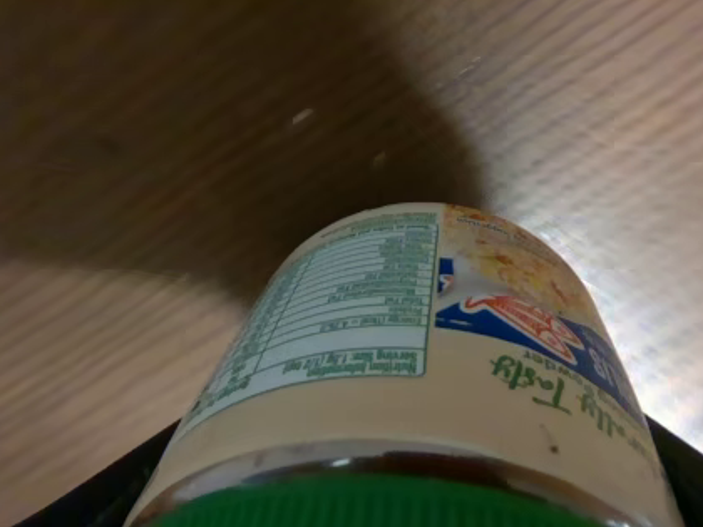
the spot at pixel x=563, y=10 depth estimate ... 10.2 centimeters.
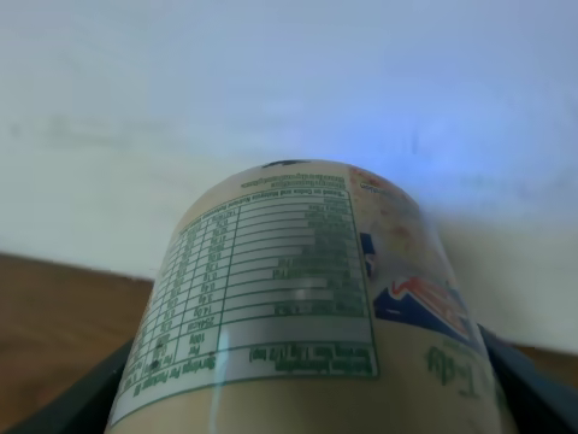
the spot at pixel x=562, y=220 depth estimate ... 19.4 centimeters.
